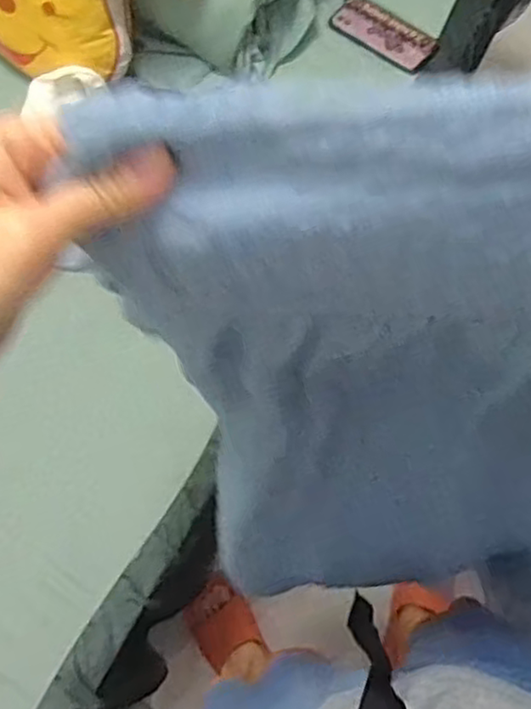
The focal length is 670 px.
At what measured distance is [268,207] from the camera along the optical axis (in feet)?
0.766

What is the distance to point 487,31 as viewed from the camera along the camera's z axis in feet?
3.628

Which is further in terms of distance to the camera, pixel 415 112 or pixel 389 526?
pixel 389 526

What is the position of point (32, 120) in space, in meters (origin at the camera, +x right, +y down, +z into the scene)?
(-0.080, -0.081, 0.223)

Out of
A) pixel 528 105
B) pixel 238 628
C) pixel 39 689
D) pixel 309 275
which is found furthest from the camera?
pixel 238 628

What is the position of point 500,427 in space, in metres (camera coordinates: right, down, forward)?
(0.147, 0.043, 0.427)

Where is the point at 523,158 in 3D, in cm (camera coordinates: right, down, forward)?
(8.5, -6.5, 21.4)

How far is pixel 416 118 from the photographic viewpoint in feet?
0.694

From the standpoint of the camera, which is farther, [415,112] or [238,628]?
[238,628]

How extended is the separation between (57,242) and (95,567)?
67.3 cm

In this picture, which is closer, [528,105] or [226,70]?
[528,105]

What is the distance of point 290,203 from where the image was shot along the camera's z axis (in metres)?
0.232

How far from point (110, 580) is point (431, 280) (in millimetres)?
674

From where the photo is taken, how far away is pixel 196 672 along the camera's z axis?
52.53 inches

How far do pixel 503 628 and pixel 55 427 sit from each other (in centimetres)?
55.6

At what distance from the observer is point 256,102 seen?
217 mm

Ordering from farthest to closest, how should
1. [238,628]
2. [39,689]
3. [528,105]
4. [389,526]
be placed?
[238,628], [39,689], [389,526], [528,105]

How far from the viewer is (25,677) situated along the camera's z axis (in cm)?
80.4

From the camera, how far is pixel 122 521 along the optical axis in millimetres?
833

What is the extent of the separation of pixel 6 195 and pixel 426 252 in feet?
0.503

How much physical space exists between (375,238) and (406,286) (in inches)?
1.52

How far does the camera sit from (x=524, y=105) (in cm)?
20.5

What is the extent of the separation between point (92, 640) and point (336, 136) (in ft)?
2.446
